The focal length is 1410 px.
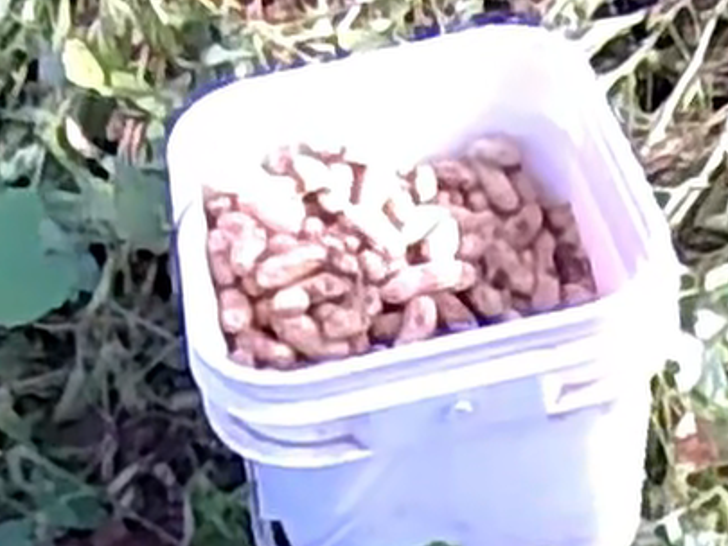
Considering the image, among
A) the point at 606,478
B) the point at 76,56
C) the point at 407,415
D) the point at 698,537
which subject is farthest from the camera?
the point at 76,56

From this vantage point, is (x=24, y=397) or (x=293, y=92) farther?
(x=24, y=397)

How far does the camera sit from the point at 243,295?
0.65 meters

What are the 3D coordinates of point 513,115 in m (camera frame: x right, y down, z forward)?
(0.076, -0.080, 0.718)

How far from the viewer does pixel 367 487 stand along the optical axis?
60.5cm

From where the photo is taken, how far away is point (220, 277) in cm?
65.5

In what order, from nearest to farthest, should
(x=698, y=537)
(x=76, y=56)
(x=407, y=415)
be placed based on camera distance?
(x=407, y=415)
(x=698, y=537)
(x=76, y=56)

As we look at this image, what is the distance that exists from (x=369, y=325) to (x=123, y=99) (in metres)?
0.29

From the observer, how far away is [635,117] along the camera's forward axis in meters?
0.85

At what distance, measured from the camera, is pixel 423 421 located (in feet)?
1.90

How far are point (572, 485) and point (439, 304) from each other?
0.10 meters

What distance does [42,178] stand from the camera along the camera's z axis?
851 millimetres

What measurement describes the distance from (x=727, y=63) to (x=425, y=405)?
0.37 m

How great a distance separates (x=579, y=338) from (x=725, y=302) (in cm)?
23.4

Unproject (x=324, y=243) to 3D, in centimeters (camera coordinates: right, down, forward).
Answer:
(-1.9, -1.4, 66.5)

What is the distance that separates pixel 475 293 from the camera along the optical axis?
26.42 inches

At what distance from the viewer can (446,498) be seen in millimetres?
627

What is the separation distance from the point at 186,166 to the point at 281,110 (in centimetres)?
5.4

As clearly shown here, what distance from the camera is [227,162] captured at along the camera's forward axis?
697mm

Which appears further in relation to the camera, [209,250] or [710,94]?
[710,94]

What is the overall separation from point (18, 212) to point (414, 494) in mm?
236

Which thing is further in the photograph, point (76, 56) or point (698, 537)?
point (76, 56)

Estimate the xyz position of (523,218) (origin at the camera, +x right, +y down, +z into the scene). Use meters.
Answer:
(0.082, -0.028, 0.722)
